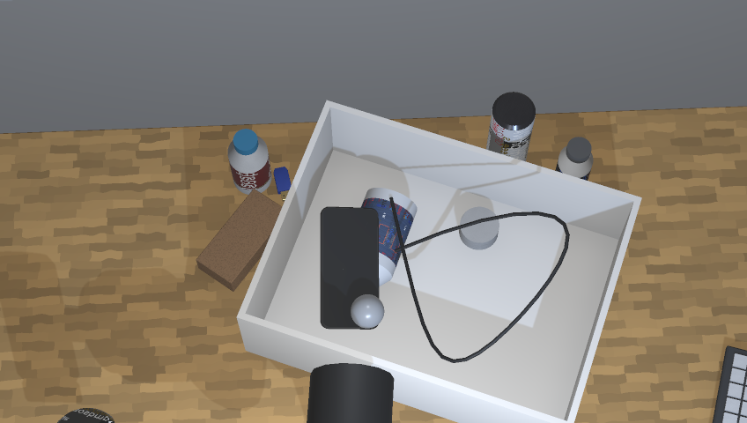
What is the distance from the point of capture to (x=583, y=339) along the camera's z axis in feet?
5.68

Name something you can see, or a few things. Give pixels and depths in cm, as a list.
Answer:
- plug [282, 181]: 181.5 cm
- ball [367, 311]: 164.4 cm

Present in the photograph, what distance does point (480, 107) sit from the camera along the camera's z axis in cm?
259.8

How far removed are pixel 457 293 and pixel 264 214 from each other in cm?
26.1

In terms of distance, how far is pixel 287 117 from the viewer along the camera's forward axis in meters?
2.60

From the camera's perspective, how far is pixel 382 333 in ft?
5.70

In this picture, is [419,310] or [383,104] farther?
[383,104]

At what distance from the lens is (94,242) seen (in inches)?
70.53

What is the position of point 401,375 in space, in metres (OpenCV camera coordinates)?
(0.032, 0.187, 1.606)

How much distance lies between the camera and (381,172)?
182.7cm

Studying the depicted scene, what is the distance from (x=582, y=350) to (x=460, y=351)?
0.15m

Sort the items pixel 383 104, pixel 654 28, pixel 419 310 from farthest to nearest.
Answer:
pixel 383 104 > pixel 654 28 > pixel 419 310

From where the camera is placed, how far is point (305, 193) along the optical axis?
5.737 ft

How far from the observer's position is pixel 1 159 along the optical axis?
72.46 inches

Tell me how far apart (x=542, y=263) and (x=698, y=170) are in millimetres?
246

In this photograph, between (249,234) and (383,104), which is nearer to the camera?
(249,234)

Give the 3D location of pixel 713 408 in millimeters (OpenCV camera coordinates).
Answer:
(410, 237, 1700)

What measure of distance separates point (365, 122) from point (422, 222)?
0.15 meters
